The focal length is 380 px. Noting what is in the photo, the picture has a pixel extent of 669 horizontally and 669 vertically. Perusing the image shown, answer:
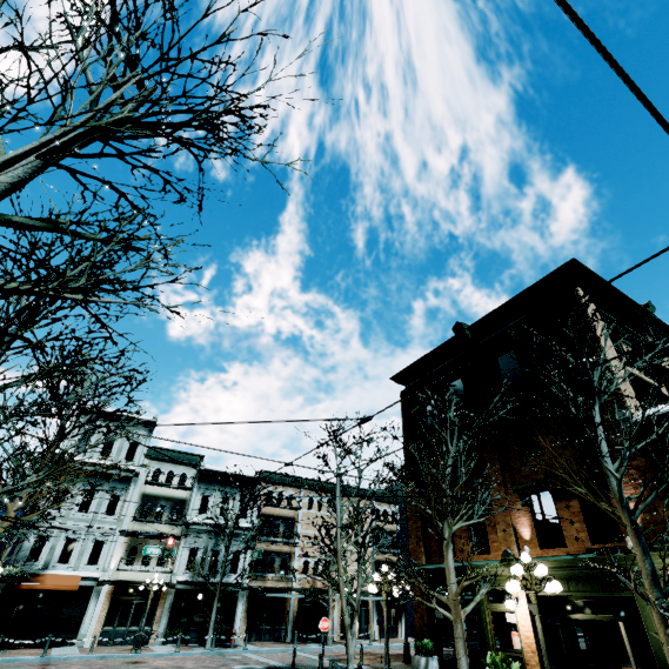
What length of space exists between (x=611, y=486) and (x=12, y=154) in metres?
11.9

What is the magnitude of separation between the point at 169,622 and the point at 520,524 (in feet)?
80.0

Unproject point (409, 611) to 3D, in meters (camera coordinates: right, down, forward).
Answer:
(7.17, 26.18, 34.33)

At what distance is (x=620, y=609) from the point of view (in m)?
22.1

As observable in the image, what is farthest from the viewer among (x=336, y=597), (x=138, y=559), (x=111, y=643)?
(x=336, y=597)

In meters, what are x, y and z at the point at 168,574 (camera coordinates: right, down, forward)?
(-11.50, 16.89, 26.39)

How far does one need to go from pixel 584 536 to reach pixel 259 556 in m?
16.4

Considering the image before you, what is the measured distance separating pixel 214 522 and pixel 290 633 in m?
10.1

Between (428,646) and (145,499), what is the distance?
874 inches

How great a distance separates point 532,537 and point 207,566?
23995 mm

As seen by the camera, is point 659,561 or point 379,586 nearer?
point 659,561

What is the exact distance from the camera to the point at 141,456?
28994 mm

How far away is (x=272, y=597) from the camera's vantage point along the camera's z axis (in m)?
28.8

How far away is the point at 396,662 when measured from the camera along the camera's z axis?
18928mm

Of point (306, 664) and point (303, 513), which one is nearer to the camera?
point (306, 664)

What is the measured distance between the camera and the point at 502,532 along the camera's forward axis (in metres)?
13.7

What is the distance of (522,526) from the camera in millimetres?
13352

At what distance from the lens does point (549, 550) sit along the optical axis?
12256 mm

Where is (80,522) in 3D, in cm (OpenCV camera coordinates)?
(-1674, 1259, 2536)

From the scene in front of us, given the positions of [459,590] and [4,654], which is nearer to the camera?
[459,590]

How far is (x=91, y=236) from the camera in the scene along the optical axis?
14.7 ft

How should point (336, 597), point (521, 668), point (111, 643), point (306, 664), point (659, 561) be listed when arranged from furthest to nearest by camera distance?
point (336, 597) → point (111, 643) → point (306, 664) → point (521, 668) → point (659, 561)

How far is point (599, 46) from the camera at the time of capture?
1894 mm
